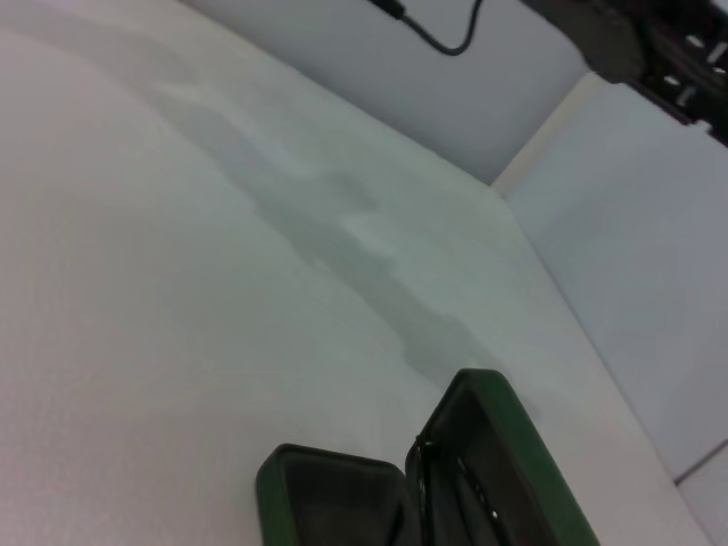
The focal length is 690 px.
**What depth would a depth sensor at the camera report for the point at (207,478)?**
It's 23.0 centimetres away.

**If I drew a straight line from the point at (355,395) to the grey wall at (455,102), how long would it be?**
I'd say 46.0 centimetres.

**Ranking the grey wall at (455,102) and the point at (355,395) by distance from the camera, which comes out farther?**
That would be the grey wall at (455,102).

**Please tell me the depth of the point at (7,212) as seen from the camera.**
26.3 centimetres from the camera.

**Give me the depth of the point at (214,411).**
25.4 centimetres.

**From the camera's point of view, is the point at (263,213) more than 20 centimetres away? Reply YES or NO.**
YES

